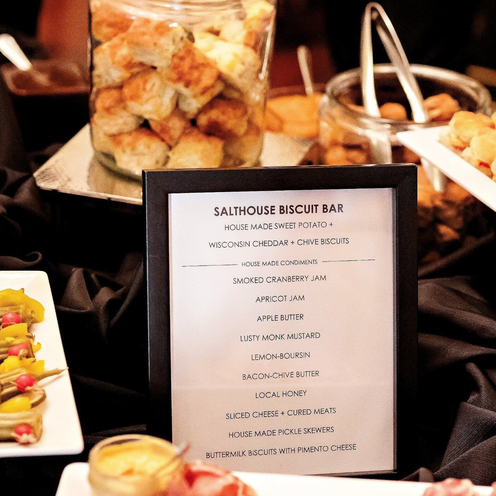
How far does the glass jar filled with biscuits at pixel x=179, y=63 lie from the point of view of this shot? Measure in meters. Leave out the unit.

1.40

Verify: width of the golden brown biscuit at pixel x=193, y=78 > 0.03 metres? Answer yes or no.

Yes.

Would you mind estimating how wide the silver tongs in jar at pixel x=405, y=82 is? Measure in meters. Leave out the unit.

0.06

